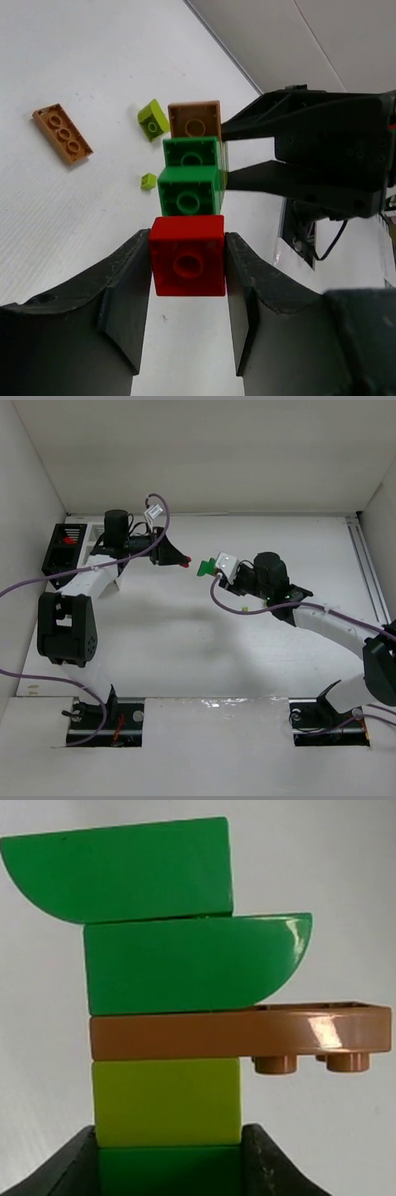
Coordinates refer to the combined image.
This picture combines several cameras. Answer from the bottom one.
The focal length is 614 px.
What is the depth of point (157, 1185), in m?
0.134
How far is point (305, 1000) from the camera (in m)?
0.396
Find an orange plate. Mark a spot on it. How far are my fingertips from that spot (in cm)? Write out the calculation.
Where the fingertips would meet: pixel (175, 1138), depth ≈ 14.9 cm
Orange plate: pixel (240, 1032), depth ≈ 12.8 cm
Ahead = object depth - fingertip depth = 12.8 - 14.9 = -2.1 cm
Right of the fingertips ≈ 1.4 cm
Down from the fingertips ≈ -2.5 cm
Distance = sqrt(ahead^2 + right^2 + down^2) = sqrt((-2.1)^2 + 1.4^2 + (-2.5)^2) = 3.6 cm
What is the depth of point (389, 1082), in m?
0.414
